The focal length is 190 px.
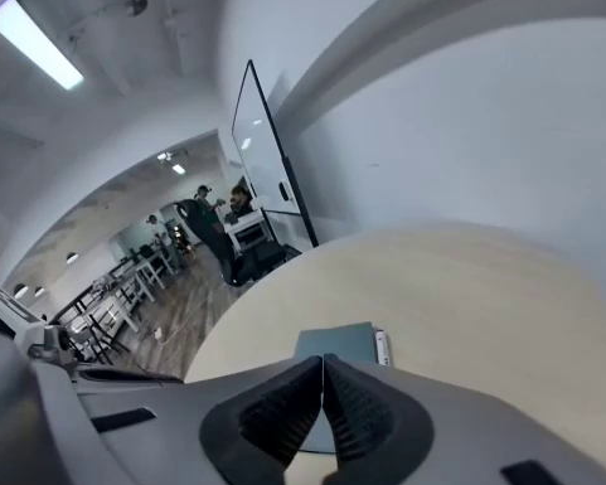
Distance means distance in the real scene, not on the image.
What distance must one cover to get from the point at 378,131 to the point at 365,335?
2.778ft

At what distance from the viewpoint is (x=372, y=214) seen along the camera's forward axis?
41.47 inches

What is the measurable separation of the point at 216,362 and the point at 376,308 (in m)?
0.403

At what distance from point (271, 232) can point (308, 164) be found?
1084 mm

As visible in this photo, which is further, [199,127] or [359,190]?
[199,127]

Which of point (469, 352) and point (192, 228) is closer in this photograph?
point (469, 352)

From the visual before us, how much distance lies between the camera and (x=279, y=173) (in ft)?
3.827

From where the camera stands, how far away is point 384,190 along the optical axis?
892 millimetres

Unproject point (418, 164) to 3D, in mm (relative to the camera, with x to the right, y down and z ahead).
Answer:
(454, -323, 659)

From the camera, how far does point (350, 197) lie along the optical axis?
1171mm

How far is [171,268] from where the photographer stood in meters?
4.723

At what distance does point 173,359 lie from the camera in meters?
1.634

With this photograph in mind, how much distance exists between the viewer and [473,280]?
1.026ft

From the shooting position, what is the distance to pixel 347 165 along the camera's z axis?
1.071 m

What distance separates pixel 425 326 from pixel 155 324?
3591 millimetres

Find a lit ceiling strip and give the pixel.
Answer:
(35,44)

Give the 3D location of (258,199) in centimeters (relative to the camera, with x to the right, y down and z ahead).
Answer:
(-49.0, -47.7, 209.9)

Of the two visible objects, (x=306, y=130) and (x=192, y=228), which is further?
(x=192, y=228)
